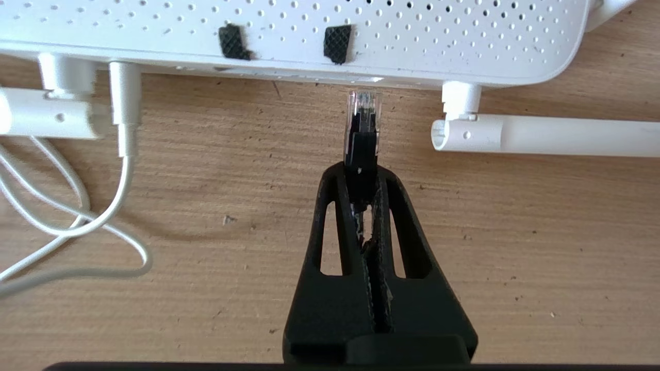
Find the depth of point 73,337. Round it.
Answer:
about 15 centimeters
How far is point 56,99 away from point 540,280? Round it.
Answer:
about 22 centimeters
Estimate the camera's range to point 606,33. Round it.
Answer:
about 15 centimeters
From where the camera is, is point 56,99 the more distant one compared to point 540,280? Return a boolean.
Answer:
false
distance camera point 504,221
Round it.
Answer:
about 16 centimeters
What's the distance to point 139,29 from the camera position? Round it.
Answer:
about 10 centimeters
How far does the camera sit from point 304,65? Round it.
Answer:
about 10 centimeters
